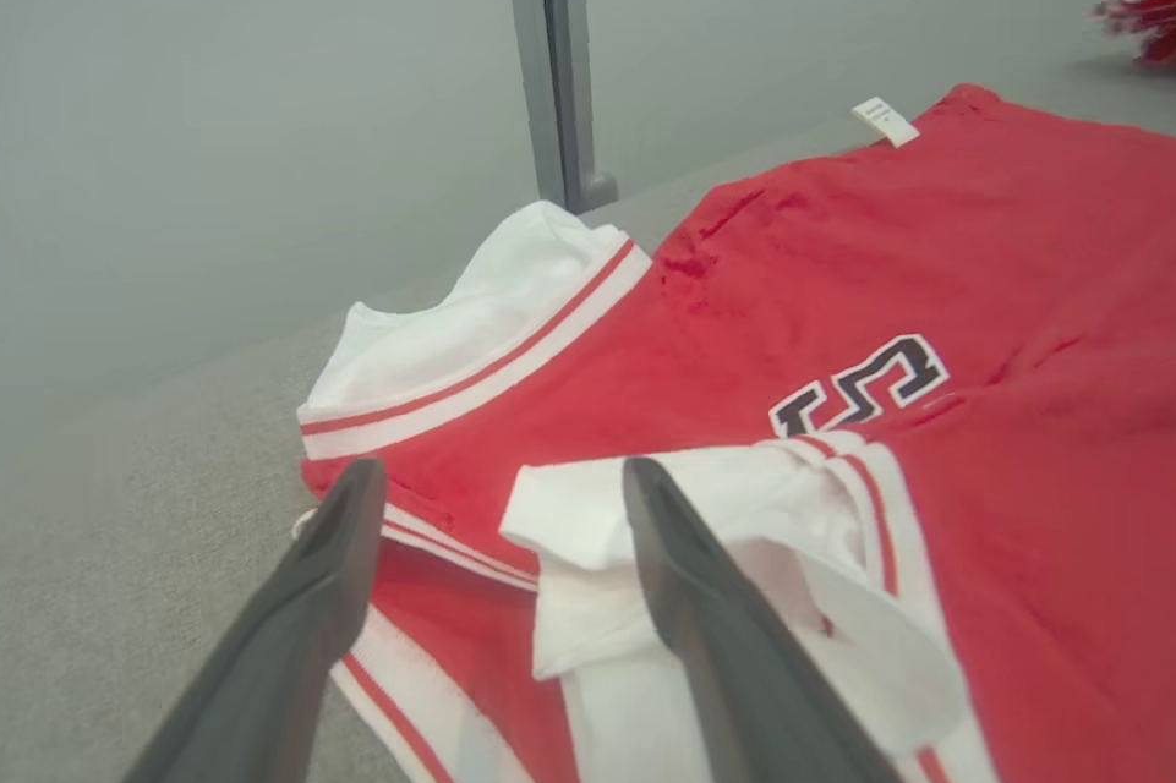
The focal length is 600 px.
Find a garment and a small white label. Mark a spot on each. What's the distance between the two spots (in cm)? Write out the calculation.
Garment: pixel (859, 274), depth ≈ 22.1 cm
Small white label: pixel (875, 113), depth ≈ 29.8 cm
Difference in the image plane ≈ 11.7 cm
Depth difference = 29.8 - 22.1 = 7.7 cm
Straight-line distance = sqrt(difference in the image plane^2 + depth difference^2) = sqrt(11.7^2 + 7.7^2) = 14.0 cm
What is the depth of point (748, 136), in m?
0.646
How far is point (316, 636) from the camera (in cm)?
7.5
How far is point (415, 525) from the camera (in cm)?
16.2
